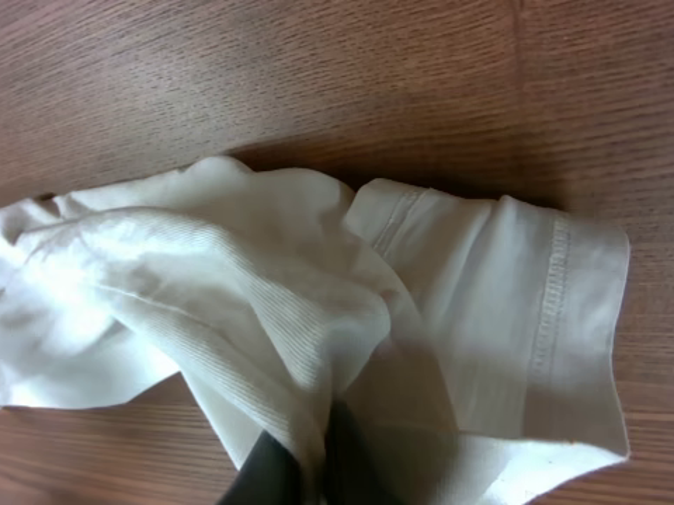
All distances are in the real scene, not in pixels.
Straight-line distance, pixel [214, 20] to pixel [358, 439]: 19.9cm.
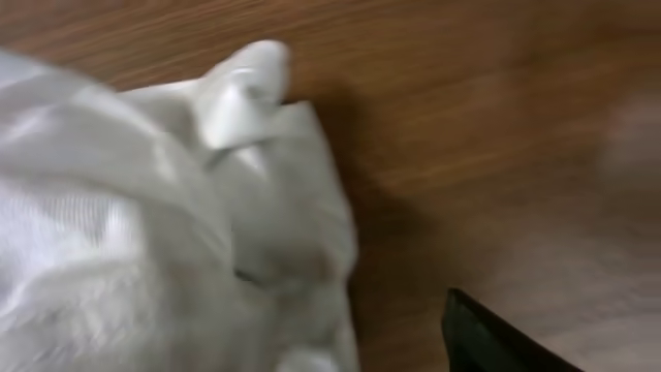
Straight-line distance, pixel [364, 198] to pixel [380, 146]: 3.0cm.
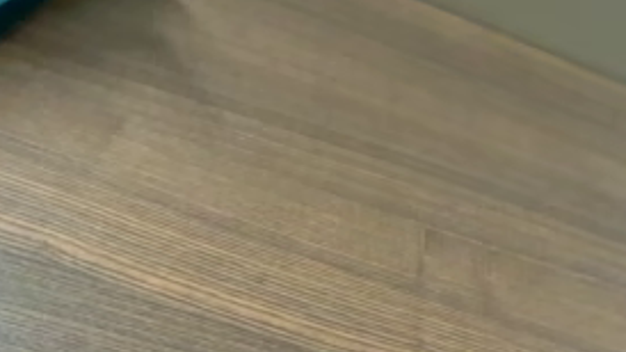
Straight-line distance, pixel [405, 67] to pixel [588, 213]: 15.7cm.
